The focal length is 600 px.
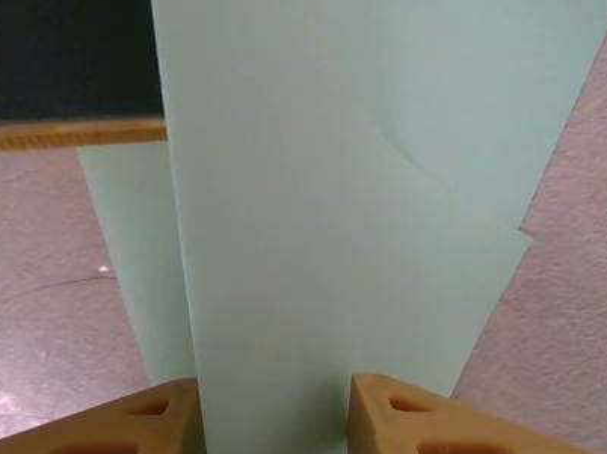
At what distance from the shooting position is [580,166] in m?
0.103

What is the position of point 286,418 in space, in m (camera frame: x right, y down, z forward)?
(-0.003, 0.029, 0.093)

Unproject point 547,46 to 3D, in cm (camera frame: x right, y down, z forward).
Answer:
(4.2, -3.1, 10.2)

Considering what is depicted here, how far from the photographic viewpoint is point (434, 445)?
74 mm

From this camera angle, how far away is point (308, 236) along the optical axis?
3.79 inches

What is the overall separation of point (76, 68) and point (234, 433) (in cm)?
6.2

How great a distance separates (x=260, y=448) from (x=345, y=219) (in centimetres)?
3.8

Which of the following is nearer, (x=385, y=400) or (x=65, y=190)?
(x=385, y=400)

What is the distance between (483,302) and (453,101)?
1.35 inches

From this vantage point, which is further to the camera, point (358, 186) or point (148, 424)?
point (358, 186)

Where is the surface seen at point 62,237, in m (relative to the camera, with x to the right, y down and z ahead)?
(-0.044, 0.002, 0.106)

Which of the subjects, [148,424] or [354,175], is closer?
[148,424]

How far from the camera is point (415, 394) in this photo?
86 millimetres

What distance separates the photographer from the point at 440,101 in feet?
0.333

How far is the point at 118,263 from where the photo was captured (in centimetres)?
10.6

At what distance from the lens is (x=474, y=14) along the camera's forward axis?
0.101 m

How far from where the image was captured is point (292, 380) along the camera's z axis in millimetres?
93

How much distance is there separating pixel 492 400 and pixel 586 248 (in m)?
0.030

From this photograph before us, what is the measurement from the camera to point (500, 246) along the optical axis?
4.02 inches

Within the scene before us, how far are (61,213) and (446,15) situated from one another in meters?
0.077

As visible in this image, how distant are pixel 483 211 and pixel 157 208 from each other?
0.186 feet
